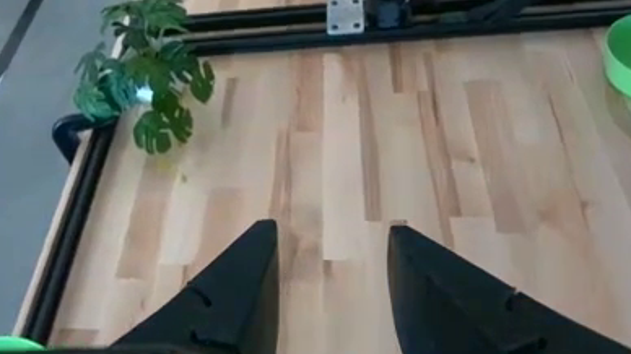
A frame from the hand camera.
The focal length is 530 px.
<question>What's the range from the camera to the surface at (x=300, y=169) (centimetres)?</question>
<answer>60.9</answer>
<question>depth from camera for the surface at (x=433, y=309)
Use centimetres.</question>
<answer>8.3</answer>
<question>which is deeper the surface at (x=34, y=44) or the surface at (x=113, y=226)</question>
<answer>surface at (x=34, y=44)</answer>
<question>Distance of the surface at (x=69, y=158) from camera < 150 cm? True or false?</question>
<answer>True.</answer>
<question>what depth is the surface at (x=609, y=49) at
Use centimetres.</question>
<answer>60.9</answer>
